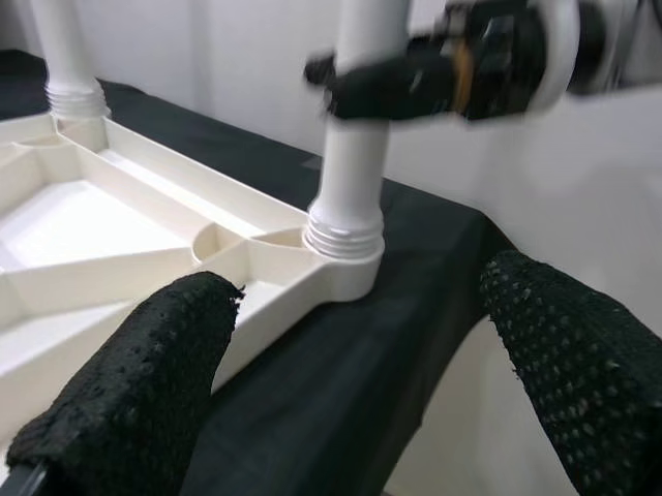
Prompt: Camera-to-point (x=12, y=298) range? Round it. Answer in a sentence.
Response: It's about 0.26 m away.

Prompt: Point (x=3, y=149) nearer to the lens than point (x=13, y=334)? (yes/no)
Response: no

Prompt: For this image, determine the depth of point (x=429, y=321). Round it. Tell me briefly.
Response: Somewhere near 0.36 m.

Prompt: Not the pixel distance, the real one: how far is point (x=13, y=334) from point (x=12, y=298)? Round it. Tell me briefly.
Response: 0.02 m

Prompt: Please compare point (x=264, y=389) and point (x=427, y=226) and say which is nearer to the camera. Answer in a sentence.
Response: That's point (x=264, y=389).

